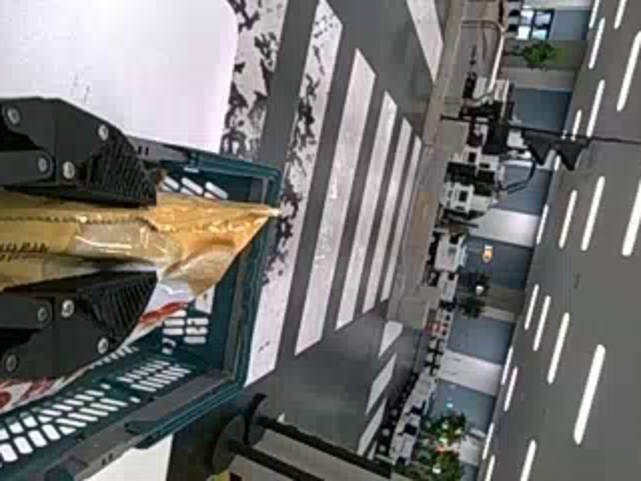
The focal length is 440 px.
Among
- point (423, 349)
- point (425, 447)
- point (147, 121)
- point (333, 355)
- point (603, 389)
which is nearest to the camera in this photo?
point (147, 121)

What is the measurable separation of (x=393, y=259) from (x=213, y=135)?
5642mm

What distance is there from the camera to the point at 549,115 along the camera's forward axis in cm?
1233.7

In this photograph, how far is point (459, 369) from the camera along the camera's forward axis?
14.120m

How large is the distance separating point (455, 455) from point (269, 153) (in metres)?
9.689

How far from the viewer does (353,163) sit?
3471 mm

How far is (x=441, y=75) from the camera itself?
6072mm

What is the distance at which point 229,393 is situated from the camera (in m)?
0.361

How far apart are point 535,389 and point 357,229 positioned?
6.658 metres

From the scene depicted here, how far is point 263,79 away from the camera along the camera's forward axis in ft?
6.563

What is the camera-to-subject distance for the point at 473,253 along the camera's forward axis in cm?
1361.4

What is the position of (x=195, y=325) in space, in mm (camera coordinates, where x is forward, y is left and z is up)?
(407, 120, -81)

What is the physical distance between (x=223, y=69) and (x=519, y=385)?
1158.4 centimetres

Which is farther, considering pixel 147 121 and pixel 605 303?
pixel 605 303

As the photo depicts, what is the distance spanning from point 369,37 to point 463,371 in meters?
12.944

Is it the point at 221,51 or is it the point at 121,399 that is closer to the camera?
the point at 121,399

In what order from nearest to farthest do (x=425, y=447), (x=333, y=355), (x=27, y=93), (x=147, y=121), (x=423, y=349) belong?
(x=27, y=93)
(x=147, y=121)
(x=333, y=355)
(x=425, y=447)
(x=423, y=349)

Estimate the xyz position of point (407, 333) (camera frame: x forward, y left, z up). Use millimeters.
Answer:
(9556, -1863, -2020)

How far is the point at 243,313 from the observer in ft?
1.242

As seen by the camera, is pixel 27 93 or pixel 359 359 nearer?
pixel 27 93

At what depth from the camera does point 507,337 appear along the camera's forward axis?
13.684 meters

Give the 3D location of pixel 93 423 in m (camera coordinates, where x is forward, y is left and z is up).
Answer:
(0.273, 0.149, -0.120)

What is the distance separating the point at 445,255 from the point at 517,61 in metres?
7.335
